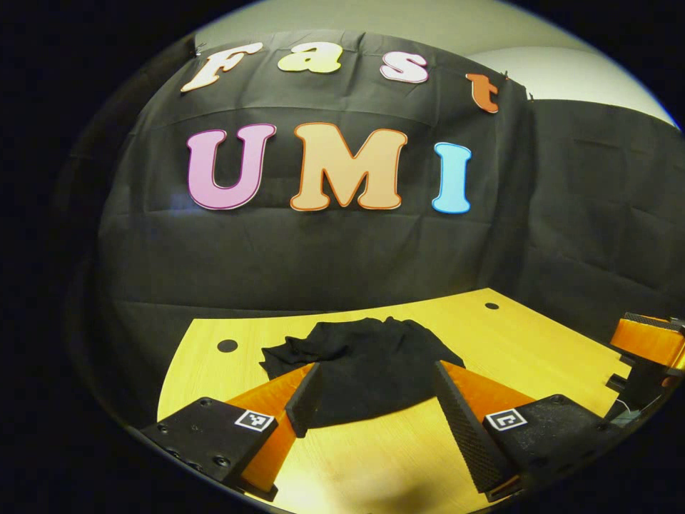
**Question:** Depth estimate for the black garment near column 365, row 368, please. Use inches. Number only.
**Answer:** 15.0

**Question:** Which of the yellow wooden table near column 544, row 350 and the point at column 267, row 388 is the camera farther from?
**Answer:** yellow wooden table near column 544, row 350

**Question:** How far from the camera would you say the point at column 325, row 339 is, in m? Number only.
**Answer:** 0.468

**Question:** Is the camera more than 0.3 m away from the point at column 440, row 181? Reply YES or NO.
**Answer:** YES.

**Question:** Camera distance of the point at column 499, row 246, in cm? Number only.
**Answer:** 68.1

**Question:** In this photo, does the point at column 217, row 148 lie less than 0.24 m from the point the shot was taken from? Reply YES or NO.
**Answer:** NO.

